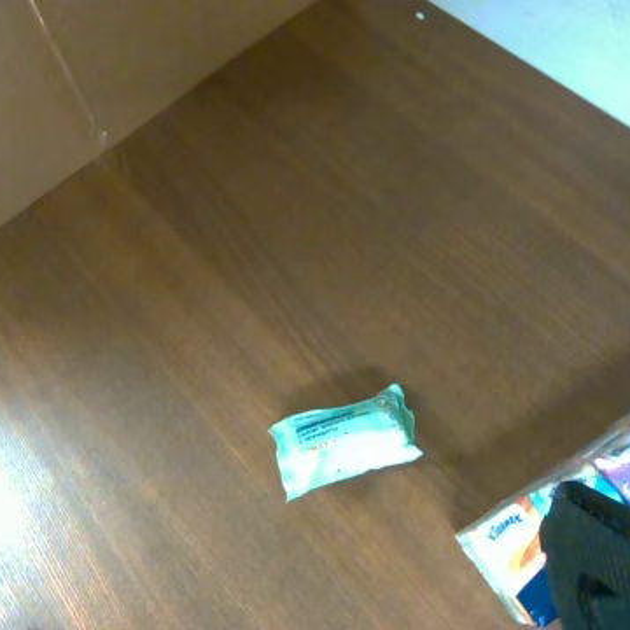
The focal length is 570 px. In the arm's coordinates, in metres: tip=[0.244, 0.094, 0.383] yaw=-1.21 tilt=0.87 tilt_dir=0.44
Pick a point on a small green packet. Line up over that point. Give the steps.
Small green packet: at (340, 443)
Spot straight below the gripper: (309, 555)
Offset right in the image ≈ 0.027 m
Offset up in the image ≈ 0.082 m
Image right, in the arm's axes = (cos(yaw), sin(yaw)) = (cos(-1.21), sin(-1.21)) = (0.353, -0.936)
Image up, in the arm's axes = (-sin(yaw), cos(yaw)) = (0.936, 0.353)
Move = offset right × image right + offset up × image up = 0.027 × (0.353, -0.936) + 0.082 × (0.936, 0.353) = (0.086, 0.004) m
Goal = tip + move = (0.244, 0.094) + (0.086, 0.004) = (0.330, 0.098) m
Distance to move = √(0.086² + 0.004²) = 0.086 m
Lined up before moving (within 0.02 m)? 0.086 ≥ 0.02, so no
